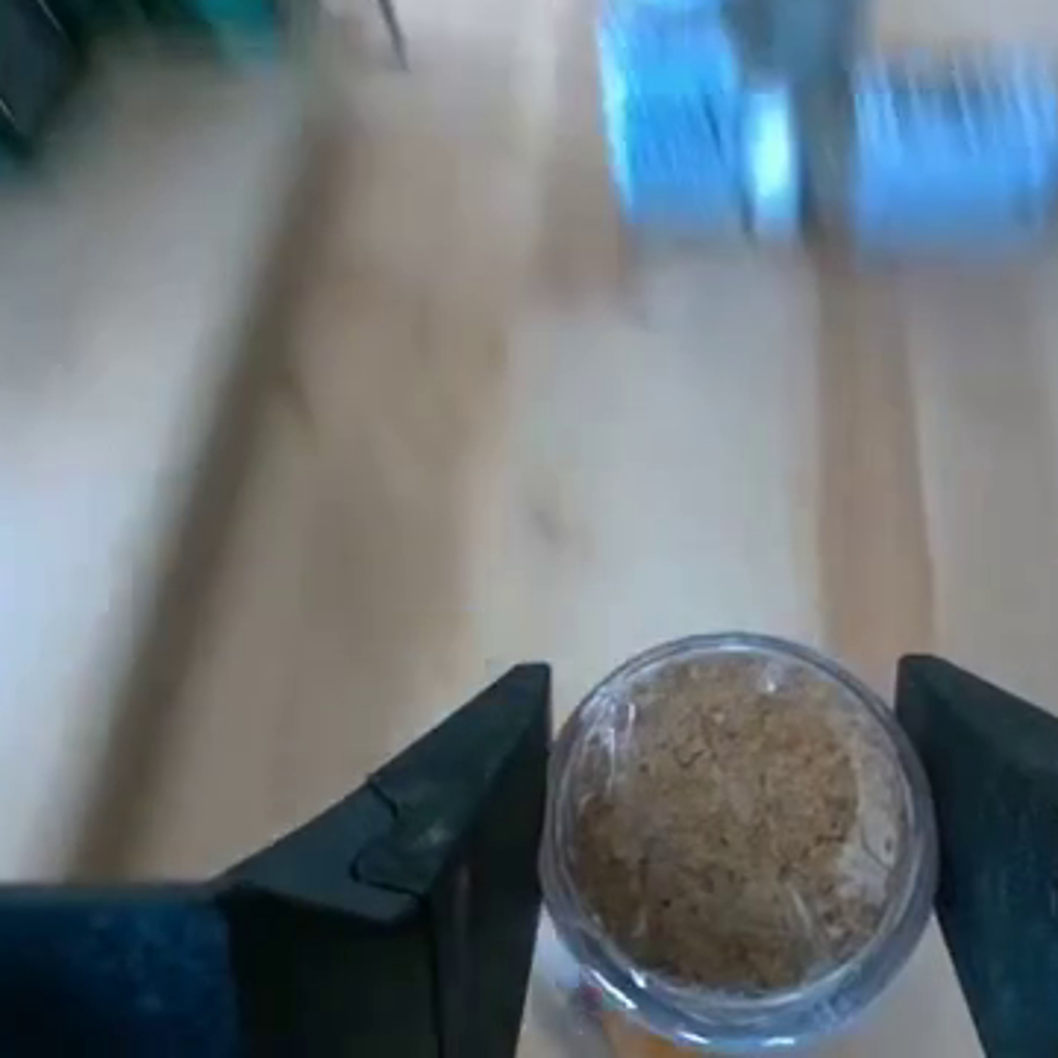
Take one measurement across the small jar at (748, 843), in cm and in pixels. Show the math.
Actual size ≈ 3.5 cm
Endpoints: (545, 843), (936, 843)
Size in pixels = 936 − 545 = 391 px
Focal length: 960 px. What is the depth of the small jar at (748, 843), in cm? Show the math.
Depth = focal length × actual size ÷ size in pixels = 960 × 3.5 ÷ 391 = 8.6 cm
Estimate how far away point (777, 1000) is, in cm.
8.1
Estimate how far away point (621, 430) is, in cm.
30.3
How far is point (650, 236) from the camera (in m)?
0.342
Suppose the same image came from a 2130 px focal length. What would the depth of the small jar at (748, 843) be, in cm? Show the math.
Depth = focal length × actual size ÷ size in pixels = 2130 × 3.5 ÷ 391 = 19.1 cm
